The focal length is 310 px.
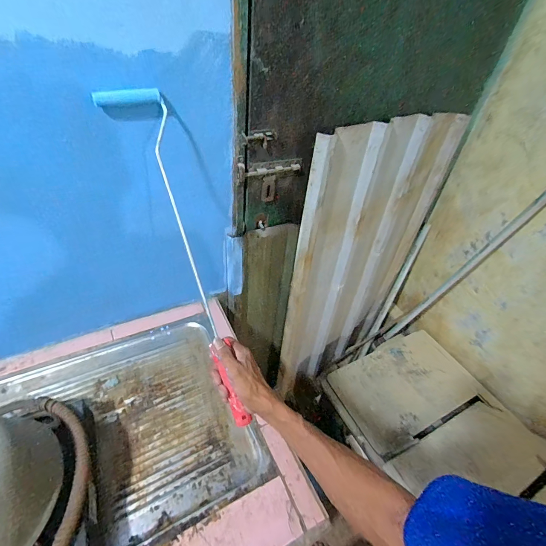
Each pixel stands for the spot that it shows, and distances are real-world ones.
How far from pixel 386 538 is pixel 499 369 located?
3.708ft

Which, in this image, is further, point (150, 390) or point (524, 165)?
point (524, 165)

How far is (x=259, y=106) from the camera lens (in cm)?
64.8

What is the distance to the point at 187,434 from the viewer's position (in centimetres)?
66.6

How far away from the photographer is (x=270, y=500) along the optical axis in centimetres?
58.8

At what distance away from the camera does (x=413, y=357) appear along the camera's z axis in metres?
1.30

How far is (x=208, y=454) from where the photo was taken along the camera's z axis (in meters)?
0.64

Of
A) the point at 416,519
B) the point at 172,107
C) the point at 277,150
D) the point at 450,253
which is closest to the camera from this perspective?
the point at 416,519

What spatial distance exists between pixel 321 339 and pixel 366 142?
843 mm

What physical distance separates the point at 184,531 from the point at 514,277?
46.99 inches

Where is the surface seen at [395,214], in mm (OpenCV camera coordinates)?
(438, -209, 1105)

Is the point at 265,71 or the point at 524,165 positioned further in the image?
the point at 524,165

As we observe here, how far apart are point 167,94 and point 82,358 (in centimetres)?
64.4

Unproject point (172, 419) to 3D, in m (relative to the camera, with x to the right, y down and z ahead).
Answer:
(-0.224, 0.328, 0.687)

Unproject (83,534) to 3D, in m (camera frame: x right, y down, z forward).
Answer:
(-0.284, 0.394, 0.464)

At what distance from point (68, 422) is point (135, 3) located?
0.70 metres

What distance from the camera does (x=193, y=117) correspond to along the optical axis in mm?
600

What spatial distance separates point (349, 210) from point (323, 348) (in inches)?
28.74

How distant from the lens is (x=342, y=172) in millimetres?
783

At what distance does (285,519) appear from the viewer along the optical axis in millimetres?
568

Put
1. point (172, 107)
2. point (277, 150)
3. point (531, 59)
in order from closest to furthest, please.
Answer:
point (172, 107)
point (277, 150)
point (531, 59)

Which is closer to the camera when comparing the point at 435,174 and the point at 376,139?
the point at 376,139

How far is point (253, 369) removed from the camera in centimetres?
48.5
